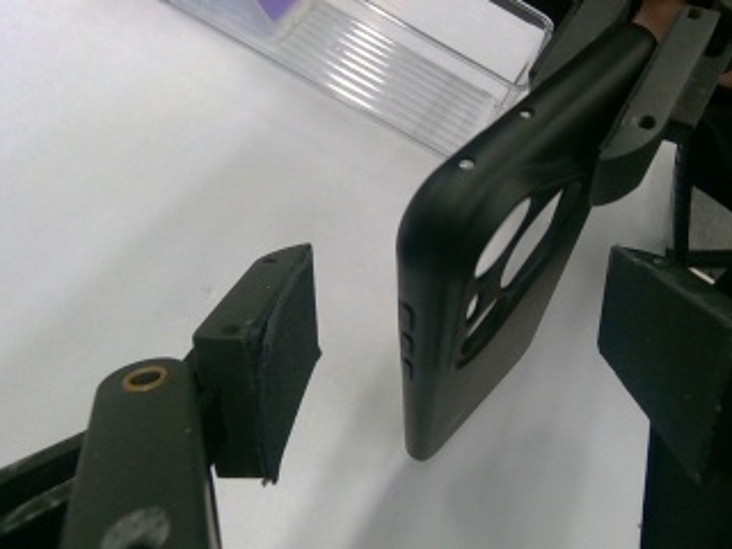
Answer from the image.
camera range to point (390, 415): 24 cm
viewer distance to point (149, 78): 31 cm
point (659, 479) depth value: 25 cm
